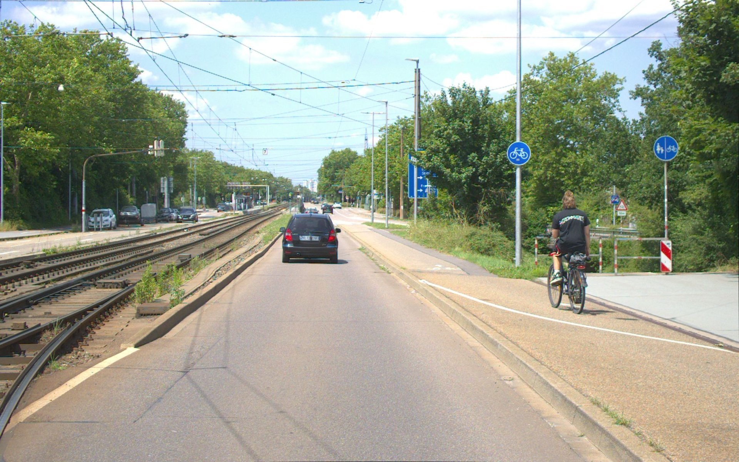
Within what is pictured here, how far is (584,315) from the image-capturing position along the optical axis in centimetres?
1935

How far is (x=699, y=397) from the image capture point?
10.3 metres

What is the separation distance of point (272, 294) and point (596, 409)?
51.2 feet

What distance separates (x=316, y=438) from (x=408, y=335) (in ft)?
25.9

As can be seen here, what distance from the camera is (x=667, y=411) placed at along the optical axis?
30.9ft

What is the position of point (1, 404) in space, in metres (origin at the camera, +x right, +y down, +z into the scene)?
(-2.90, 1.41, 10.48)

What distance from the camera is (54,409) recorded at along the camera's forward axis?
9.83 m

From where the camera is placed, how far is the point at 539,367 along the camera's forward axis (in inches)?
473

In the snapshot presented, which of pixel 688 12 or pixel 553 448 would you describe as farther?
pixel 688 12

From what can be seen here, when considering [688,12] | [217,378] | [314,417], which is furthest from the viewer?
[688,12]

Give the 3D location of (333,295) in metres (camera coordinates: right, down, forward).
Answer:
(-0.63, 1.28, 24.73)

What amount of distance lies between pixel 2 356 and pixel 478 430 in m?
6.41

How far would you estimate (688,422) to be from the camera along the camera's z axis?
897 cm

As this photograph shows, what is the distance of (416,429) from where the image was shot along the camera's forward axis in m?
9.28

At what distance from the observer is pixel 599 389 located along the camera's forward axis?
34.4 feet

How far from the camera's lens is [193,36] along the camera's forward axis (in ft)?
101

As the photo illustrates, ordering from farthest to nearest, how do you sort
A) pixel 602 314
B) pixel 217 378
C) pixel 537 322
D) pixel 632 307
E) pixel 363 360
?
1. pixel 632 307
2. pixel 602 314
3. pixel 537 322
4. pixel 363 360
5. pixel 217 378

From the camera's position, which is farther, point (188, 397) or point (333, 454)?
point (188, 397)

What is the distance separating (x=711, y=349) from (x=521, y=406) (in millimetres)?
5195

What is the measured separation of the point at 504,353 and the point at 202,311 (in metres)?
7.32

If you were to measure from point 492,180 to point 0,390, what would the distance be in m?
40.0

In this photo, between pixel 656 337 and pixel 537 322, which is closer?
pixel 656 337

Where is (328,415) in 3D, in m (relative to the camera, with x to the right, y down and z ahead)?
(-0.28, 1.39, 9.70)
